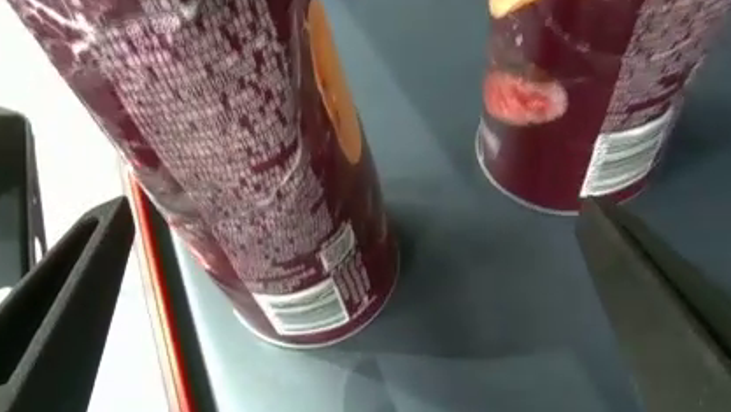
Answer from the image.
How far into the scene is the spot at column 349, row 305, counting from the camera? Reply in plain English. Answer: I'd say 190 millimetres.
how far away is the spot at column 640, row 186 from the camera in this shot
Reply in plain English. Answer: It's roughly 214 millimetres from the lens.
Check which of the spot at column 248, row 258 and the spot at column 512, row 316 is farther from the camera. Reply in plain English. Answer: The spot at column 512, row 316 is farther.
